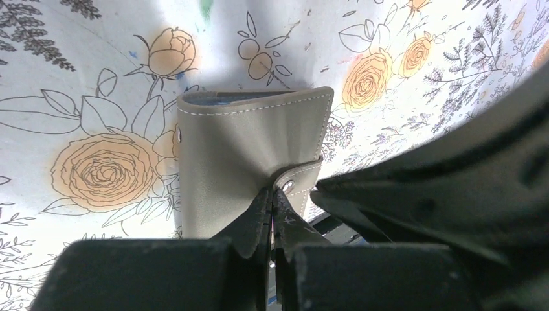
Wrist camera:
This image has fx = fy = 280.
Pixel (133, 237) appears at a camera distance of 14.4 cm.
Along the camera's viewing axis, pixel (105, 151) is 11.2 cm out.
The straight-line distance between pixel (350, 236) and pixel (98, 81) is 26.3 cm.
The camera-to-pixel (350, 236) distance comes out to 29.1 cm.
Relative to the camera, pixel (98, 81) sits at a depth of 9.7 cm.
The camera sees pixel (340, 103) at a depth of 16.8 cm.
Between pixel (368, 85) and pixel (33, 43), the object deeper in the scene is pixel (368, 85).
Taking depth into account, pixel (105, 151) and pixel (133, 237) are 5.5 cm apart.
